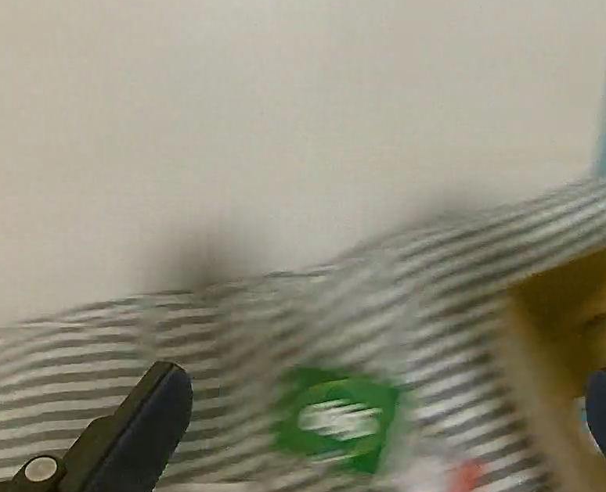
closest to lens, the spot at (299, 264) or the spot at (198, 111): the spot at (198, 111)
nearer item, the spot at (322, 478) vs the spot at (500, 173): the spot at (322, 478)
Euclidean distance the spot at (89, 37) to the spot at (500, 173): 41.9 centimetres
the spot at (267, 173) depth from viewpoint: 42.7 centimetres
the spot at (89, 37) depth from viewpoint: 32.3 centimetres
the spot at (214, 56) camera range: 35.7 centimetres
3D dist the spot at (267, 173) to the spot at (198, 111): 8.5 centimetres
